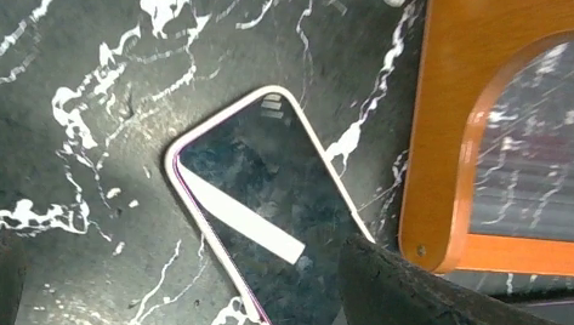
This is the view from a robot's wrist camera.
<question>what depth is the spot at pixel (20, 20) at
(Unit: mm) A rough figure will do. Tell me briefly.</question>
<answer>The spot at pixel (20, 20) sits about 227 millimetres away.</answer>
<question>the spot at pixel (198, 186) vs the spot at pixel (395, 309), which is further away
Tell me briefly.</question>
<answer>That would be the spot at pixel (198, 186).</answer>
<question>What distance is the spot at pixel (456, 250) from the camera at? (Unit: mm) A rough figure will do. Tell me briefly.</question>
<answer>Its depth is about 280 millimetres.</answer>
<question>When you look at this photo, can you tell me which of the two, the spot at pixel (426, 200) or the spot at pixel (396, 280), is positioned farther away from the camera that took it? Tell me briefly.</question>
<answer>The spot at pixel (426, 200) is further away.</answer>
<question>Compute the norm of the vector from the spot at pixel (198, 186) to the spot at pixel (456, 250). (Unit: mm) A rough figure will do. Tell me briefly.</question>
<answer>They're about 133 millimetres apart.</answer>
